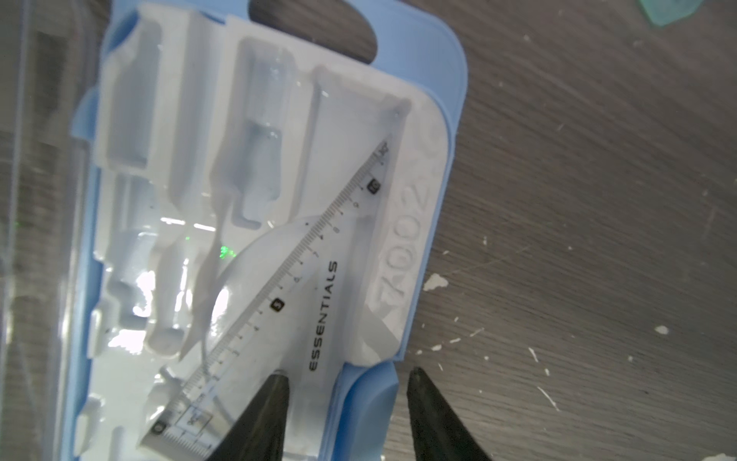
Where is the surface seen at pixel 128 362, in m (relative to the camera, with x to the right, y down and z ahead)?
(-0.077, 0.041, 0.087)

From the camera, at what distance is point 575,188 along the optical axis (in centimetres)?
11.2

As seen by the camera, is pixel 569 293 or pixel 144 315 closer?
pixel 144 315

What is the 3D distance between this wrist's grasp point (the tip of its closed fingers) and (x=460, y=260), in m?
0.06

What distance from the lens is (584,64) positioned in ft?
0.34

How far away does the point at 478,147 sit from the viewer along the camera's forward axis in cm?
10.2

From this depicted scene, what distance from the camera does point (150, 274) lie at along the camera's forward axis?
0.249 ft

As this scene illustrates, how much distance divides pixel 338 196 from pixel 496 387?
11.2 cm

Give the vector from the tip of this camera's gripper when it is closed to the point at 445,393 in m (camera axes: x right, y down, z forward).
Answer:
(0.040, 0.017, 0.021)

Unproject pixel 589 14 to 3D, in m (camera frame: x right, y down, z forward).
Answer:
(0.092, -0.080, 0.101)

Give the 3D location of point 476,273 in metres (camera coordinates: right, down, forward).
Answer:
(0.051, 0.016, 0.110)

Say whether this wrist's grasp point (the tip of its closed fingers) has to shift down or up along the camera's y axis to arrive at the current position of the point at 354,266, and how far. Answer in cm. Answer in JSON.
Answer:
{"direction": "up", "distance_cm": 4.0}

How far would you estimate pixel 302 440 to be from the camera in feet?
0.31

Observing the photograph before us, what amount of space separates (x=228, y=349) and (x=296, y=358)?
0.02 metres

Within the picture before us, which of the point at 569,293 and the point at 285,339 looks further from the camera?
the point at 569,293

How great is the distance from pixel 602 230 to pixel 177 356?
17.6 centimetres

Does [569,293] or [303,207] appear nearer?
[303,207]

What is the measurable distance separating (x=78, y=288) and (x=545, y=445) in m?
0.21

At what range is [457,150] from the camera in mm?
100

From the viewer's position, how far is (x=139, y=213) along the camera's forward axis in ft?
0.26

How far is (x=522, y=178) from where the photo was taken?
107mm

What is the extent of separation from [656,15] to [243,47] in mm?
162

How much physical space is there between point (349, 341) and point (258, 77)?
82 mm

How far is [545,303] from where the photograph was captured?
118 millimetres

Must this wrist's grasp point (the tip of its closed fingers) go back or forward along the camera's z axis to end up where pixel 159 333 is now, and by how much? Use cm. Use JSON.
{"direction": "back", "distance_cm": 1.7}
